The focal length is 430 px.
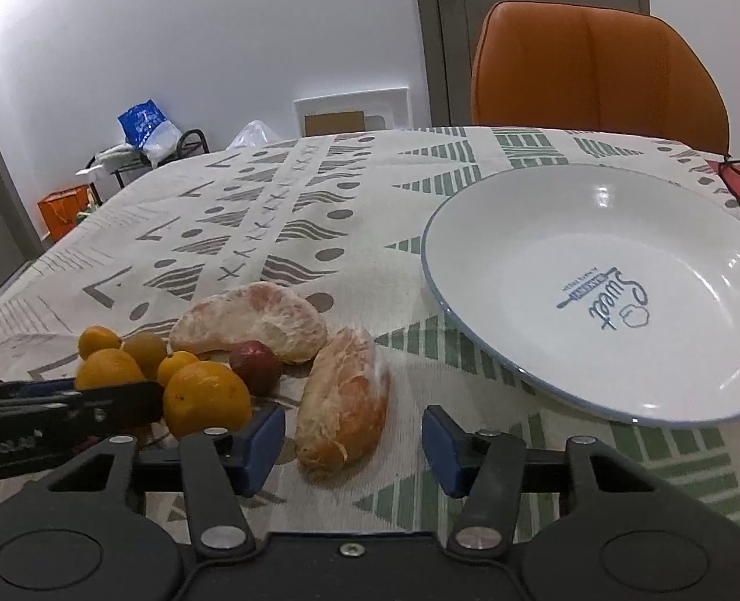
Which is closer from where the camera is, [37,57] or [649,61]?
[649,61]

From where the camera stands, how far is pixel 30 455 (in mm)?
95

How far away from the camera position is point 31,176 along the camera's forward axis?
200.6 cm

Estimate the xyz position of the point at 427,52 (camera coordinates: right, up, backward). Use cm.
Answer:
(21.9, 91.6, -141.2)

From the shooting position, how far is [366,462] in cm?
16.0

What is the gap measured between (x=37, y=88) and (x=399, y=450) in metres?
2.644

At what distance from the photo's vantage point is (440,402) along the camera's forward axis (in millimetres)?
176

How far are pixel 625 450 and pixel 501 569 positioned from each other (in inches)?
5.05

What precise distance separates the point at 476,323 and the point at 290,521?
10.5cm

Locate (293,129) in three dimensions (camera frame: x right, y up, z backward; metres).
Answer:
(-0.313, 0.712, -1.693)

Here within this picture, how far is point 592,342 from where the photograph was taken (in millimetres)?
186

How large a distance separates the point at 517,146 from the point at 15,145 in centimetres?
280.4

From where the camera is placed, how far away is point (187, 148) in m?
1.711

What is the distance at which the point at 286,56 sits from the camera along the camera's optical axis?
150.1cm

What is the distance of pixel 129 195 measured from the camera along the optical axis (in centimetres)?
46.6

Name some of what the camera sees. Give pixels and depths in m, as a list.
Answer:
- empty white plate (614, 297): 0.207 m
- orange chair (596, 70): 0.586 m

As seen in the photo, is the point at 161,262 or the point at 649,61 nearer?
the point at 161,262

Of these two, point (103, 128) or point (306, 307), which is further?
point (103, 128)
